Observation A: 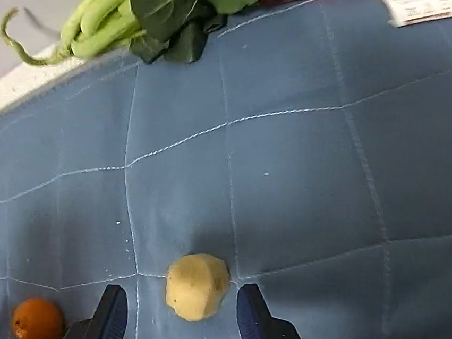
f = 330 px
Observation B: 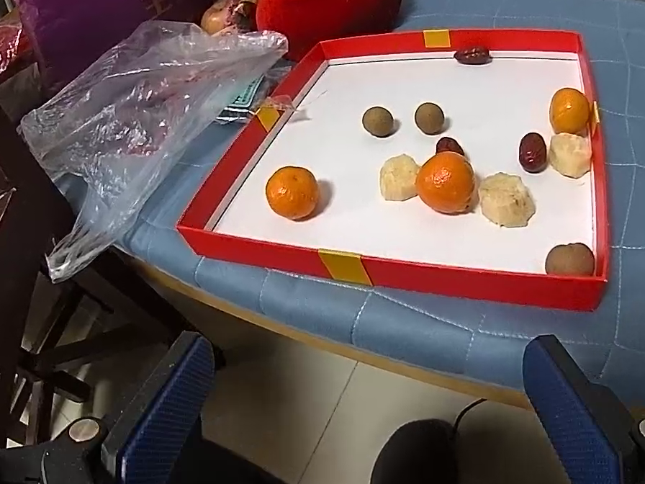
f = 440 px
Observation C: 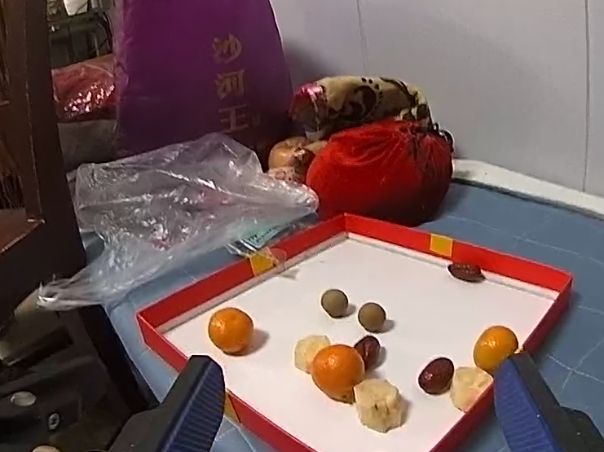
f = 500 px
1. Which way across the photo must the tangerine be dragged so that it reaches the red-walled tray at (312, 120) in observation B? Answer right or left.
left
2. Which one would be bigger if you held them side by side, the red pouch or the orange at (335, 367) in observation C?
red pouch
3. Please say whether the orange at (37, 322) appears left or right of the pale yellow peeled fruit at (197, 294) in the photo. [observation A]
left
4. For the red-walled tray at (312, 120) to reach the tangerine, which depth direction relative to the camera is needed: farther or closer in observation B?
closer
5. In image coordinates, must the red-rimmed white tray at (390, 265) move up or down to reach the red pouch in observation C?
up
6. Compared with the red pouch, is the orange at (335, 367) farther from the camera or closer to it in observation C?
closer
